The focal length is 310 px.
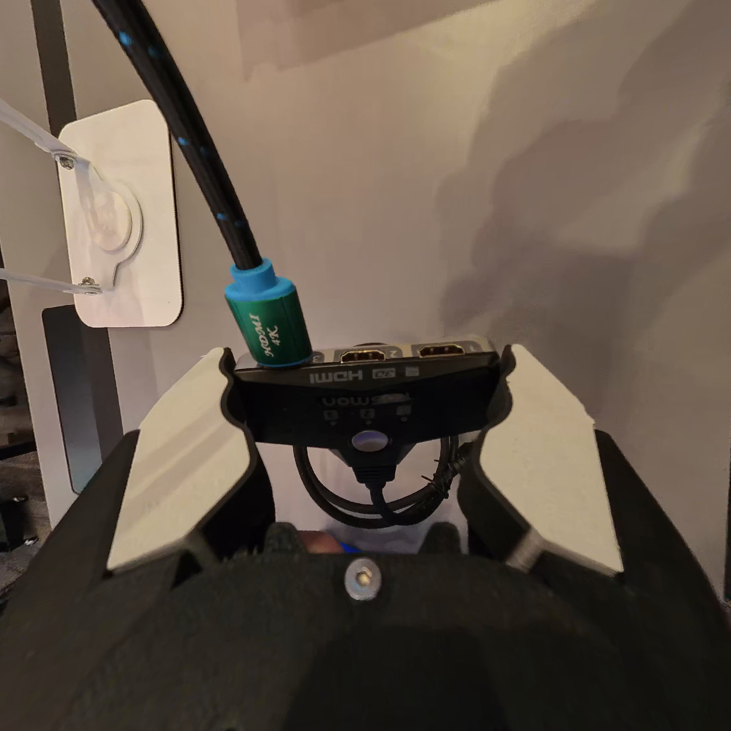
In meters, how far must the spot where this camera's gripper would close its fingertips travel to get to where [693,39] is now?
0.276

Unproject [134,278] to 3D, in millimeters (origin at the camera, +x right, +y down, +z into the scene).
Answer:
(-258, -97, 343)

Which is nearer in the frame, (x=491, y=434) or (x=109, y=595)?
(x=109, y=595)

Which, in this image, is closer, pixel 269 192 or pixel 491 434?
pixel 491 434

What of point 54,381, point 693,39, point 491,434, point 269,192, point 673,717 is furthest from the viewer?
point 54,381

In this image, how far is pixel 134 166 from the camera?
0.325 metres

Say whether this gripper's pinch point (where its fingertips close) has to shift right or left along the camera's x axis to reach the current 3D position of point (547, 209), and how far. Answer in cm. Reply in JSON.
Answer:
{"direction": "right", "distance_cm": 13.0}

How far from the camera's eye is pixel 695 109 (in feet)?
0.620

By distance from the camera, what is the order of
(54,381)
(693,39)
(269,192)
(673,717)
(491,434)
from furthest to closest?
1. (54,381)
2. (269,192)
3. (693,39)
4. (491,434)
5. (673,717)

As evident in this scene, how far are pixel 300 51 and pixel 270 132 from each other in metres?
0.066

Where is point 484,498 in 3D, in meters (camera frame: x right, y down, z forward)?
(0.026, 0.029, 0.066)

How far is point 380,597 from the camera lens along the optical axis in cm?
4.7

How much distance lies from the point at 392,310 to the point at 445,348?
16.2 cm

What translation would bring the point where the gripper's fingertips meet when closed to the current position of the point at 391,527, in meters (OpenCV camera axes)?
(0.024, 0.161, 0.143)

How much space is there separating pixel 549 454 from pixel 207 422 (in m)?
0.088

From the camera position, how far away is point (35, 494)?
165.5 cm

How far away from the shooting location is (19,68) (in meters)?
0.365

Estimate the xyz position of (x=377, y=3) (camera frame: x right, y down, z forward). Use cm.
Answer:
(0.9, -28.1, 23.8)

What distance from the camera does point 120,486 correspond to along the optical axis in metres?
0.067

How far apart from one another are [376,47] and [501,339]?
0.821ft

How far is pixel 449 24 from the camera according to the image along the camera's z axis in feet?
0.737

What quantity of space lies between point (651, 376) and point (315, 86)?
34.6cm

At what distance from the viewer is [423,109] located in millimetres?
237

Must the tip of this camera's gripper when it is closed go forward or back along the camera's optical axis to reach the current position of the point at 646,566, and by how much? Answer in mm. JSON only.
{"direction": "back", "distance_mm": 89}

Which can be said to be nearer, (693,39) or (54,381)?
(693,39)

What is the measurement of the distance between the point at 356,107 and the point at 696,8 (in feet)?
0.713

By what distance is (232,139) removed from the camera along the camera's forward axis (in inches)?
11.44
